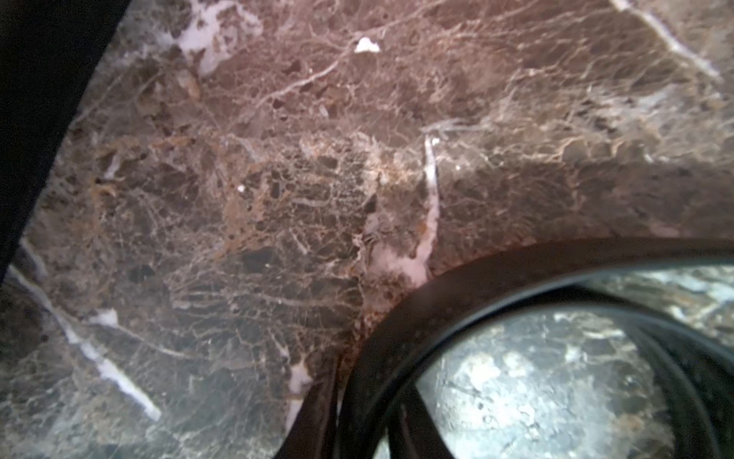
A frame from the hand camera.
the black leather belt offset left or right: 6 millimeters right
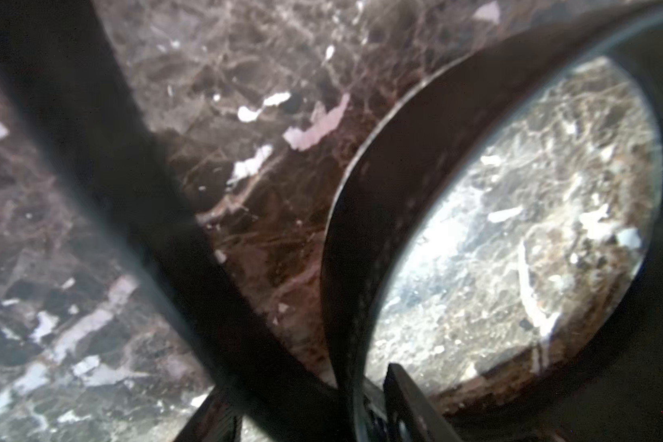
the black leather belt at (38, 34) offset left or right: 61 millimeters left
